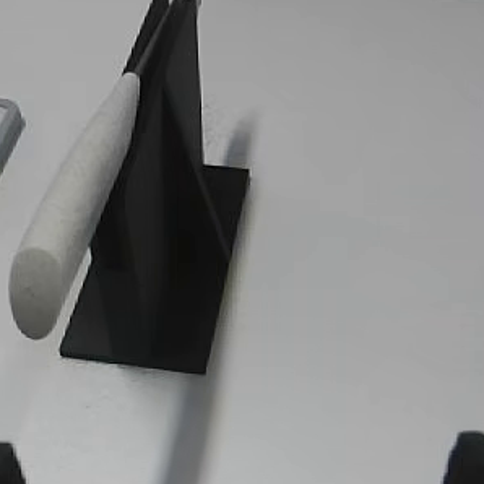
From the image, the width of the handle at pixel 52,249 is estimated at 2.0 cm.
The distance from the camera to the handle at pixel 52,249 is 27.4 cm.
